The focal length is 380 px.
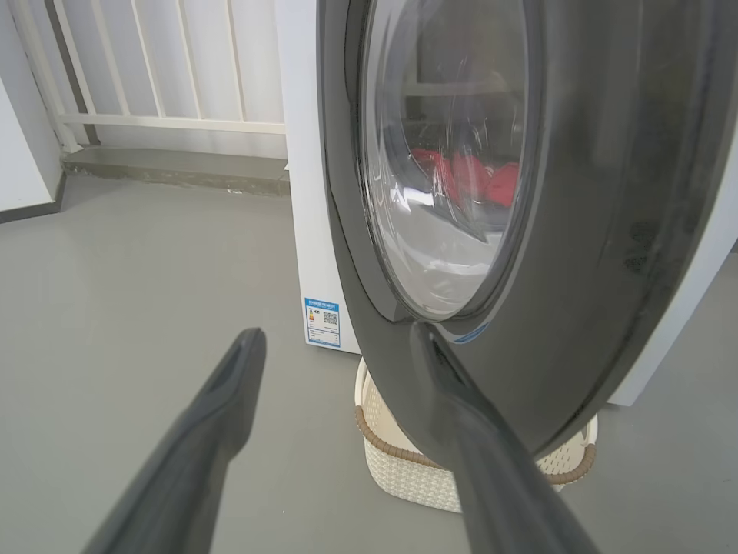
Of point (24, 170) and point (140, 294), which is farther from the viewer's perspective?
point (24, 170)

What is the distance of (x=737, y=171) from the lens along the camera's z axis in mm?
400

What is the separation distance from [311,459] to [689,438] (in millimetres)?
570

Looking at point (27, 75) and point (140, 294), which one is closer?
point (140, 294)

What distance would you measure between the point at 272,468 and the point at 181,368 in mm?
267

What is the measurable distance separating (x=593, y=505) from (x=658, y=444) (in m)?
0.167

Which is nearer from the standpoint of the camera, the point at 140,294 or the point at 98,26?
the point at 140,294

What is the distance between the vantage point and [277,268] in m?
0.917

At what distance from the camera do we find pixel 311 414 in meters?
0.595

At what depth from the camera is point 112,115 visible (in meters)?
1.203

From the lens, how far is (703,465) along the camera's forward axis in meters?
0.543

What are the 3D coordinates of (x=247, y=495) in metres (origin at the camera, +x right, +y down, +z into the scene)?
(-0.159, 0.288, 0.488)

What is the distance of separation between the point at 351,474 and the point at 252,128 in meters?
1.041

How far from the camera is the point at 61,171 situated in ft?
4.031

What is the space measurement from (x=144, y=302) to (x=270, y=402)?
1.356 ft

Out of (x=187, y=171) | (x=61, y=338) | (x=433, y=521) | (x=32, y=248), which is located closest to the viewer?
(x=433, y=521)

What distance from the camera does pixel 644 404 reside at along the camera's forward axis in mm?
633

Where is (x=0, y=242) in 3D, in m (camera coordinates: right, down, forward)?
(-1.070, -0.098, 1.001)

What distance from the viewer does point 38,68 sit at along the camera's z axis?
1130 millimetres

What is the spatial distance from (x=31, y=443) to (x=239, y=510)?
349mm

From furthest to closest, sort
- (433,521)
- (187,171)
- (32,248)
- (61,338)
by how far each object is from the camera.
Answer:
(187,171) > (32,248) > (61,338) > (433,521)

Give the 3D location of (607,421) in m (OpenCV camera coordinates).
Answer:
(0.372, 0.226, 0.603)

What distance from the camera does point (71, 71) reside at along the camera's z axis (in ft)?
3.800
